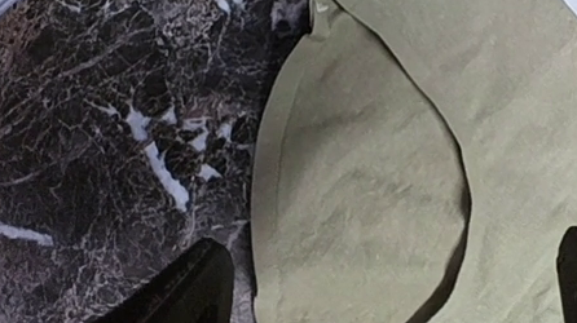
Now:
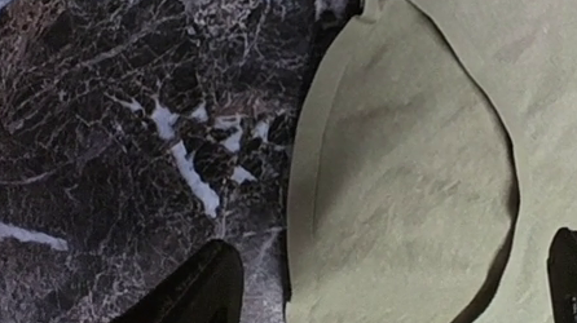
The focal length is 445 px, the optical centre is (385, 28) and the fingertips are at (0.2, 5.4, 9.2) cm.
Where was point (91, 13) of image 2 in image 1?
[70, 27]
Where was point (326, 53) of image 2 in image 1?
[282, 67]
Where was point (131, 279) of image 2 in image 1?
[111, 271]
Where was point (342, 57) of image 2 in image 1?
[296, 72]
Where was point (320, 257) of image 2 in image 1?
[282, 255]
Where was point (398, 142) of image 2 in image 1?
[351, 149]
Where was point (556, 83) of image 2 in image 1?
[504, 91]
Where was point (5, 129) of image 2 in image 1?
out of view
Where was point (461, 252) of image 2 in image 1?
[417, 251]
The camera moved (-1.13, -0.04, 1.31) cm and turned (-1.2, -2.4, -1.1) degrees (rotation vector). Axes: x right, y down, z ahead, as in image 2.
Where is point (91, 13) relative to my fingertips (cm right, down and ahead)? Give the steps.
Same point in image 1: (70, 27)
Lens distortion: too large to triangulate
Depth by eye ≈ 11.7 cm
Right of the camera ≈ -9.1 cm
Down from the camera ≈ -0.5 cm
Offset = (right, down, depth) − fingertips = (-9.1, -0.5, 11.7) − (0.2, 5.4, 9.2) = (-9.3, -5.9, 2.5) cm
Is that point where the fingertips would close? no
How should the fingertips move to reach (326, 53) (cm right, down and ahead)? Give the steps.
Same point in image 1: (282, 67)
Lens distortion: too large to triangulate
Depth by eye ≈ 14.2 cm
Right of the camera = (x − centre x) × depth ÷ focal length = (326 − 385) × 14.2 ÷ 445 = -1.9 cm
Down from the camera = (y − centre y) × depth ÷ focal length = (53 − 28) × 14.2 ÷ 445 = 0.8 cm
Offset = (right, down, depth) − fingertips = (-1.9, 0.8, 14.2) − (0.2, 5.4, 9.2) = (-2.1, -4.6, 5.0) cm
Is that point where the fingertips would close? no
